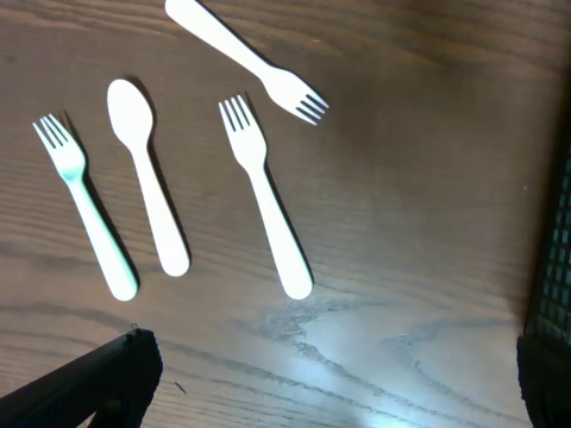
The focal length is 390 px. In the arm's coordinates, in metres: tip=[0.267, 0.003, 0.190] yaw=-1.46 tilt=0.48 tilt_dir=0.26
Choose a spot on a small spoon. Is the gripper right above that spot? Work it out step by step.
Small spoon: at (145, 172)
Spot straight below the gripper: (351, 264)
Gap right in the picture ≈ -0.166 m
Gap up in the picture ≈ 0.070 m
Picture right, in the arm's axes = (cos(yaw), sin(yaw)) = (cos(-1.46), sin(-1.46)) = (0.111, -0.994)
Picture up, in the arm's axes = (-sin(yaw), cos(yaw)) = (0.994, 0.111)
Move = gap right × picture right + gap up × picture up = -0.166 × (0.111, -0.994) + 0.070 × (0.994, 0.111) = (0.051, 0.173) m
Goal = tip + move = (0.267, 0.003) + (0.051, 0.173) = (0.318, 0.176) m
Distance to move = √(0.051² + 0.173²) = 0.180 m
Lined up (within 0.02 m)? 0.180 ≥ 0.02, so no
